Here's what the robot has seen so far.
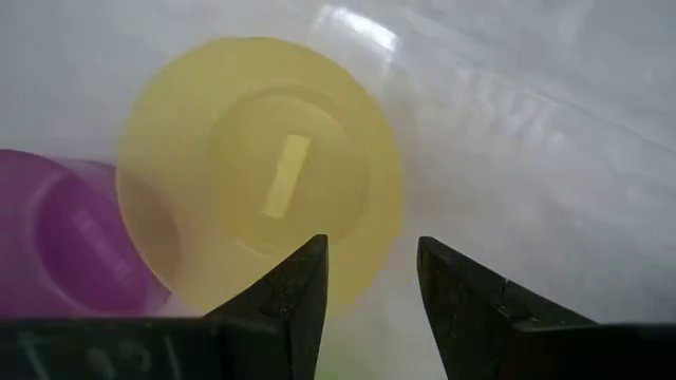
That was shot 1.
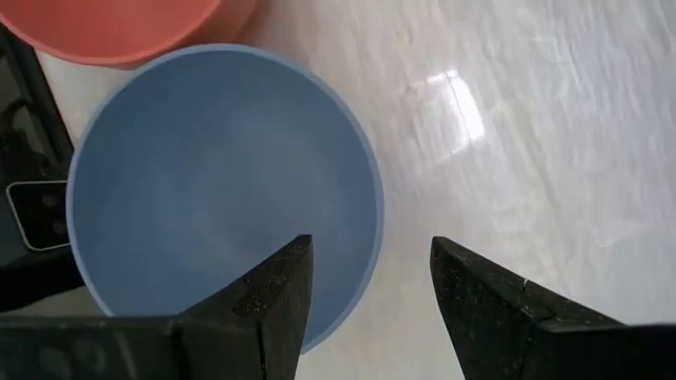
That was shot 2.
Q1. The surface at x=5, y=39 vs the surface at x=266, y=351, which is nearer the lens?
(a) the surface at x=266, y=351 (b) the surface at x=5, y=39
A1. (a) the surface at x=266, y=351

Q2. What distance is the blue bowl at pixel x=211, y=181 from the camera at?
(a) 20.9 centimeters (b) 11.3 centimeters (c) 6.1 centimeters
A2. (a) 20.9 centimeters

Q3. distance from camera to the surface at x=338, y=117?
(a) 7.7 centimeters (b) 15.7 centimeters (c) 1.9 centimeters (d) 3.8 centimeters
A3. (b) 15.7 centimeters

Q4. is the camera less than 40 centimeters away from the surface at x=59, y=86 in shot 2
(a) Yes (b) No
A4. (a) Yes

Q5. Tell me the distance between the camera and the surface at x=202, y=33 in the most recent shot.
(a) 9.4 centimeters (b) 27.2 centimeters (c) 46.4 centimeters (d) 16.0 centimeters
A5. (d) 16.0 centimeters

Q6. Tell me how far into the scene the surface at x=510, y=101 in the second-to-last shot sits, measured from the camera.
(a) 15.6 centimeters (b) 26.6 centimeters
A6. (a) 15.6 centimeters

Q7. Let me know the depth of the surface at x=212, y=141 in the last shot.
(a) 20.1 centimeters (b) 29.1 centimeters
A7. (a) 20.1 centimeters

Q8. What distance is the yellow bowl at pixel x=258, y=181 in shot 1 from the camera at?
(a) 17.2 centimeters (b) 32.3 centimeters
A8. (a) 17.2 centimeters

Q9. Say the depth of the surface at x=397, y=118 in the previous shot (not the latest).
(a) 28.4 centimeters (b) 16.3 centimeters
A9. (b) 16.3 centimeters

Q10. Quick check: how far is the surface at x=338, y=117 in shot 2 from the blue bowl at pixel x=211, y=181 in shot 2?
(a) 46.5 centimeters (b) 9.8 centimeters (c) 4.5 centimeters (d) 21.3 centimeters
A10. (b) 9.8 centimeters

